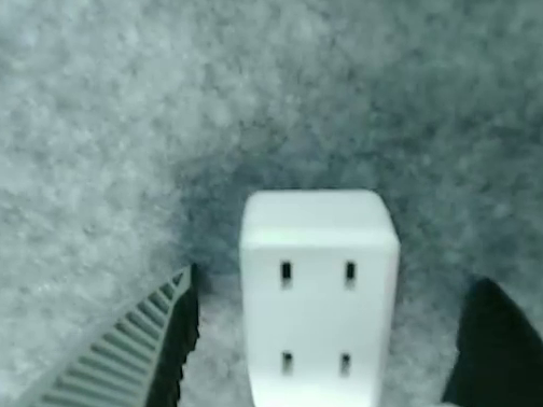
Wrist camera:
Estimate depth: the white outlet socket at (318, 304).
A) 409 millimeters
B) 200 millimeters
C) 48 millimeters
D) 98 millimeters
D)
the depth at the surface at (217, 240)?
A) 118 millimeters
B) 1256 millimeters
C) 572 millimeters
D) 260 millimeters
A)
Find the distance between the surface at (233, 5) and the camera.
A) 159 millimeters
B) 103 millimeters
B)
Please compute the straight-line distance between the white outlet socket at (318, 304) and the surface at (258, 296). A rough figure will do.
12 millimeters.
